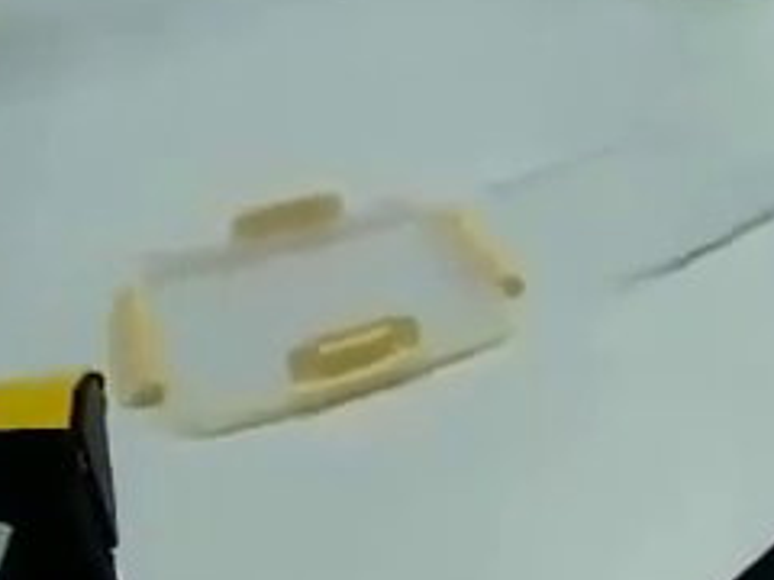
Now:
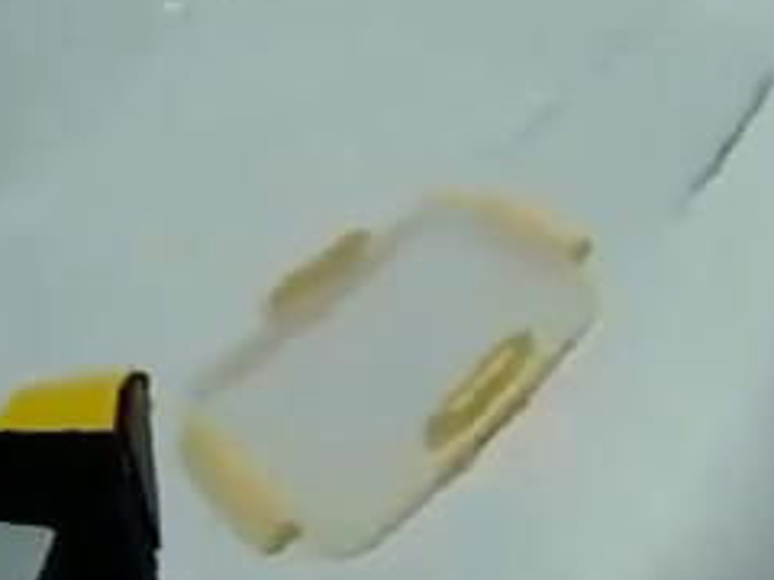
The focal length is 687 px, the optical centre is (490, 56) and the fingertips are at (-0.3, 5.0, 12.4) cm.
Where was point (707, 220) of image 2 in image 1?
[648, 302]
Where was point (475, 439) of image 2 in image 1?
[338, 392]
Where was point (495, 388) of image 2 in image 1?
[367, 354]
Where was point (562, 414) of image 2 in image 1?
[433, 405]
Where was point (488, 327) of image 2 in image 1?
[385, 306]
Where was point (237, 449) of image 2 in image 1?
[153, 321]
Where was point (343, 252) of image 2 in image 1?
[312, 208]
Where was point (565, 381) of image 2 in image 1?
[448, 381]
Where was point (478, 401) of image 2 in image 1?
[348, 358]
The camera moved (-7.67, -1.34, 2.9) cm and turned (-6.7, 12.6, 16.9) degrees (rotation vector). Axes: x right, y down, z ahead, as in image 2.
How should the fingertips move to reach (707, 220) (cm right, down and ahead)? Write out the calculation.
In image 1: (648, 302)
Lens distortion: significant, but it mostly cancels in the depth
With the camera's turn undone = (648, 302) rotated by (6.7, -12.6, -16.9) degrees = (543, 178)
Disparity in x = 543 - 707 = -164 px
Pixels from centre = 543 - 490 = 53 px
Depth = (focal length · move right - pixels from centre · move ahead) / disparity = (687 · (-7.67) - 53 · 2.9) / (-164) = (-5269.29 - 153.7) / (-164) = -5422.99 / (-164) = 33.1 cm
Right of the camera ≈ 11.0 cm
Down from the camera ≈ 8.4 cm
Offset = (right, down, depth) - fingertips = (11.0, 8.4, 33.1) - (-0.3, 5.0, 12.4) = (11.3, 3.4, 20.7) cm
Between the fingers? no
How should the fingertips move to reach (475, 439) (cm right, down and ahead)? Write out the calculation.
In image 1: (338, 392)
Lens distortion: significant, but it mostly cancels in the depth
With the camera's turn undone = (338, 392) rotated by (6.7, -12.6, -16.9) degrees = (281, 365)
Disparity in x = 281 - 475 = -194 px
Pixels from centre = 281 - 490 = -209 px
Depth = (focal length · move right - pixels from centre · move ahead) / disparity = (687 · (-7.67) - (-209) · 2.9) / (-194) = (-5269.29 - (-606.1)) / (-194) = -4663.19 / (-194) = 24.0 cm
Right of the camera ≈ -0.6 cm
Down from the camera ≈ 15.1 cm
Offset = (right, down, depth) - fingertips = (-0.6, 15.1, 24.0) - (-0.3, 5.0, 12.4) = (-0.3, 10.1, 11.6) cm
Between the fingers? no
